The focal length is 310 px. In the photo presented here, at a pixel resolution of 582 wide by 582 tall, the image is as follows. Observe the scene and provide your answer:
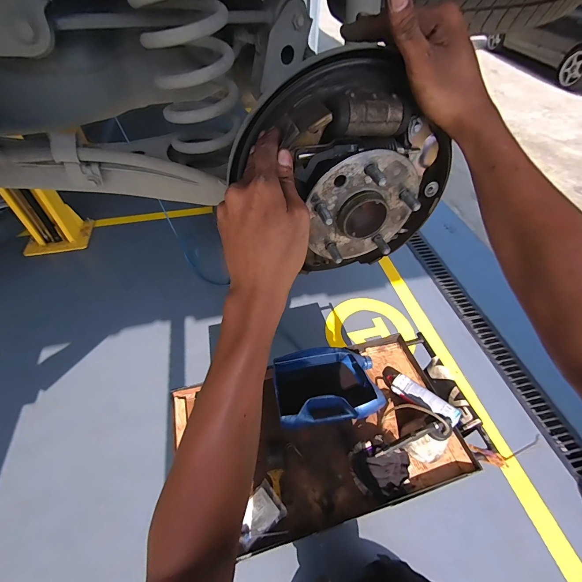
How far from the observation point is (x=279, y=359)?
984mm

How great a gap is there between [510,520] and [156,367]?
204.7 centimetres

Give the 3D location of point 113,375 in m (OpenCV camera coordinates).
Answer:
(-1.046, 0.499, 1.831)

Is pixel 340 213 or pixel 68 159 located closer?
pixel 340 213

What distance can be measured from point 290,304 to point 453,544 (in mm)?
1509

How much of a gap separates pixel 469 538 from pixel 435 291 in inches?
57.69

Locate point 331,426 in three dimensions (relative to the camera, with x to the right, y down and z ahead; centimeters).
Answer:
(11.8, 39.2, 90.0)

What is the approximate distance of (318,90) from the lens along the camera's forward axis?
328 mm

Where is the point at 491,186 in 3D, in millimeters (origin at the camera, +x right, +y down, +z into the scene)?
(200, -104, 309)

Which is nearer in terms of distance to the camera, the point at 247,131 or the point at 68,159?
the point at 247,131

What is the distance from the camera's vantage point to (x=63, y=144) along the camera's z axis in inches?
17.27

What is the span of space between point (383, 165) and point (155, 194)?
1.261ft

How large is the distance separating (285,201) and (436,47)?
196 millimetres

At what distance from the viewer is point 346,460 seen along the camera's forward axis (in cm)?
85.9

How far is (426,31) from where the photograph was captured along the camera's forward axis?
28.5cm

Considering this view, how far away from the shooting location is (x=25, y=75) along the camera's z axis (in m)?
0.47

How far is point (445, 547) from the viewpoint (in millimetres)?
1396

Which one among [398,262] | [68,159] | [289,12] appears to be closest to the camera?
[68,159]

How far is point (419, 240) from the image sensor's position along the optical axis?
270.8cm

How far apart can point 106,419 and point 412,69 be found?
2048mm

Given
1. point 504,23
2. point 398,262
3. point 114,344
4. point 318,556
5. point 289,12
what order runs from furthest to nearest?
point 398,262 > point 114,344 > point 318,556 > point 504,23 > point 289,12

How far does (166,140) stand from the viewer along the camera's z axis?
1.743 ft
